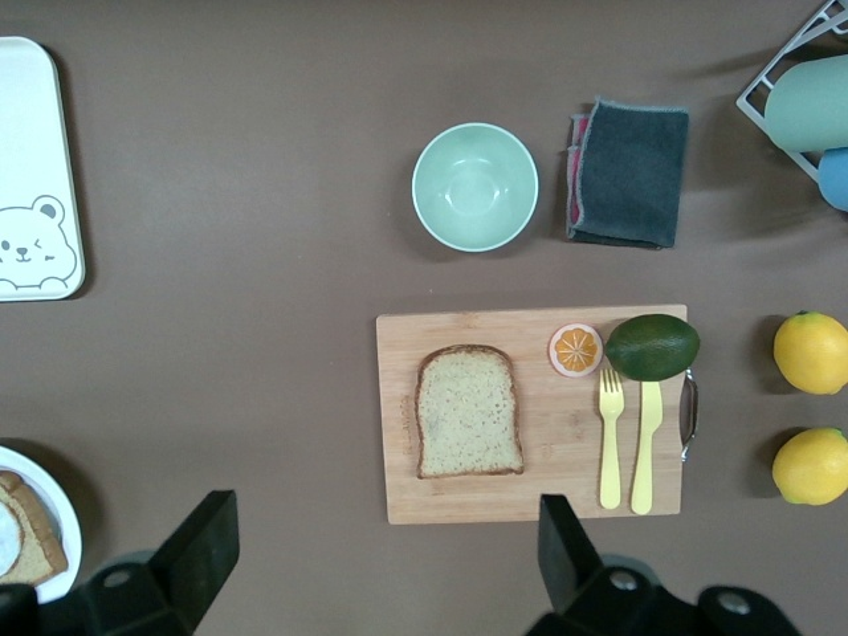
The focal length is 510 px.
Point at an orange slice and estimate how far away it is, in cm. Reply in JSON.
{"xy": [575, 350], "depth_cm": 54.2}
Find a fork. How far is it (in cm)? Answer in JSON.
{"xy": [611, 403], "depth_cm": 54.5}
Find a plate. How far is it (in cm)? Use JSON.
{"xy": [36, 477], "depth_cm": 56.1}
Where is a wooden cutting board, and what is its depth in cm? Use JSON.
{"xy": [561, 416], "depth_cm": 55.7}
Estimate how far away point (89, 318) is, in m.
0.569
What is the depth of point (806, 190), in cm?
53.2
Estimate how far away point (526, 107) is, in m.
0.528
